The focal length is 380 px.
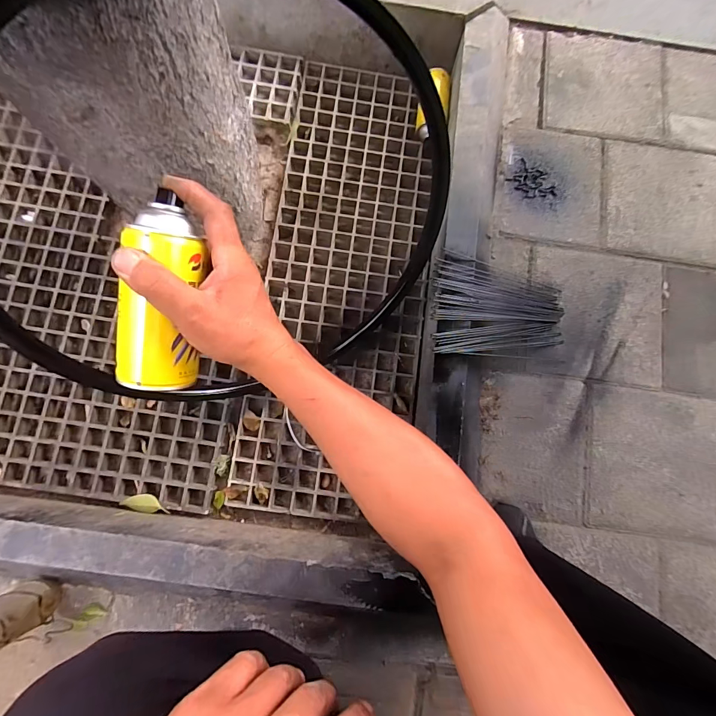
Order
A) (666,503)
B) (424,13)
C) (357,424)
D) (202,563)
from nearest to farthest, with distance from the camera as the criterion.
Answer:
(357,424)
(202,563)
(666,503)
(424,13)

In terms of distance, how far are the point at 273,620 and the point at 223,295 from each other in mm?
544

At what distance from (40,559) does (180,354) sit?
0.50 meters

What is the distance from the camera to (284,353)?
318 mm

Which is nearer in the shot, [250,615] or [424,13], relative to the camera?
[250,615]

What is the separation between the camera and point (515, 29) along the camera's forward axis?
79.3cm

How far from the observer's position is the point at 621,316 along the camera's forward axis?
2.240ft

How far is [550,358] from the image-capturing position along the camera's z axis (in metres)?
0.68

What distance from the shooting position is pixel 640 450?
2.153 feet

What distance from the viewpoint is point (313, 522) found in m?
0.71

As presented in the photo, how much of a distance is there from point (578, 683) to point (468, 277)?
1.798 ft

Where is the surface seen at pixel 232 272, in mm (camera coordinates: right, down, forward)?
(-101, -68, 301)

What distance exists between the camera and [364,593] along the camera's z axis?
56.1 cm

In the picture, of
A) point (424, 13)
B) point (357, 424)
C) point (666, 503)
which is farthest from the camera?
point (424, 13)

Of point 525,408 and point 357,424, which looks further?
point 525,408

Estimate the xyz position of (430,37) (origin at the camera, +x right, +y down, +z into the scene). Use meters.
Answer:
(0.142, -0.631, 0.742)

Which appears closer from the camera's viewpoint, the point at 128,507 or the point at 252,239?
the point at 128,507

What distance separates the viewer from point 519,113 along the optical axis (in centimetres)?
76.0

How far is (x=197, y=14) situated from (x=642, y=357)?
2.617 ft

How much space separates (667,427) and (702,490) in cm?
11.6

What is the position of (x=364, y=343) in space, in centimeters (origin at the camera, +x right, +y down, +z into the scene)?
(1.3, -2.8, 75.7)

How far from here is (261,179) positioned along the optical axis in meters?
0.79

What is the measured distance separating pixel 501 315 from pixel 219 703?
2.014 feet
